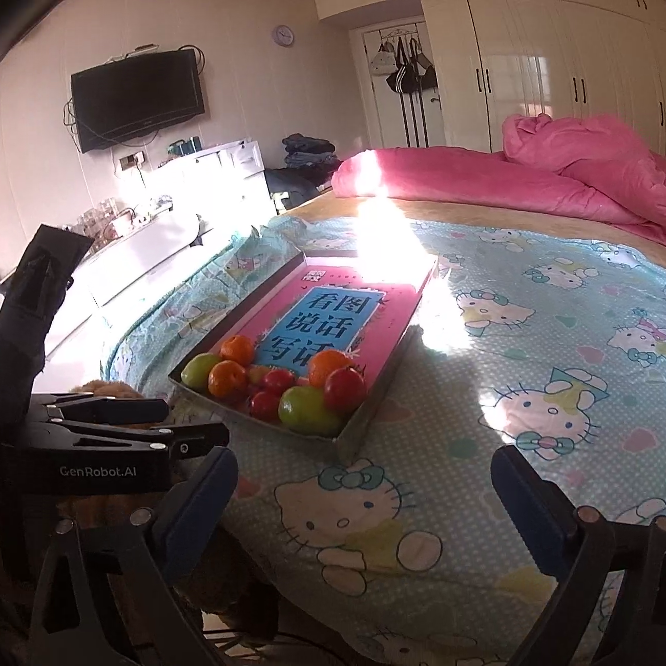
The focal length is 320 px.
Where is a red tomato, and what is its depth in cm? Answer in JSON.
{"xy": [345, 389], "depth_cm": 22.5}
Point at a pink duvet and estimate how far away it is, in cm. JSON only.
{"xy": [573, 167], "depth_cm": 63.3}
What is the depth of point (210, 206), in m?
1.270
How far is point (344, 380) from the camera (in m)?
0.226
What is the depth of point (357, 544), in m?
0.189
